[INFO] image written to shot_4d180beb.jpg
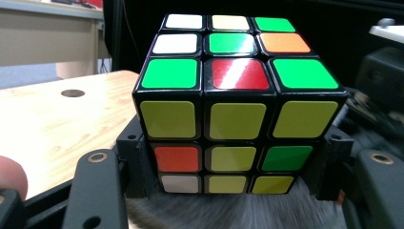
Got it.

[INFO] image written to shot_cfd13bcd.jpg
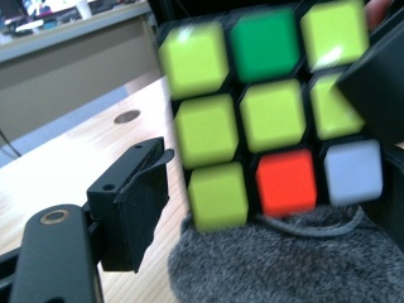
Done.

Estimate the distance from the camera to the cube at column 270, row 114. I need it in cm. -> 6.5 cm
